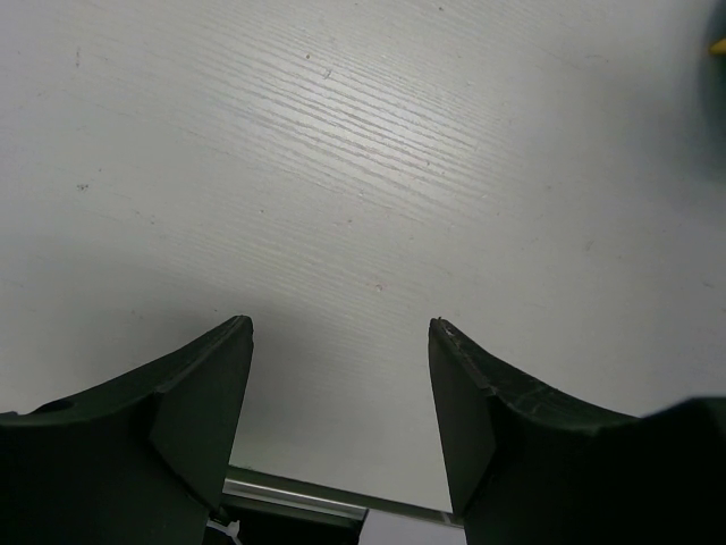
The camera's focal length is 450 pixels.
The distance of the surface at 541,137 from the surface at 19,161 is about 290 mm.
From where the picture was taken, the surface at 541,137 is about 272 mm away.
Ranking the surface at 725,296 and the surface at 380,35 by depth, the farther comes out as the surface at 725,296.
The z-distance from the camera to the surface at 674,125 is 286 mm.
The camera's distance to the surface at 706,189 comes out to 298 mm.
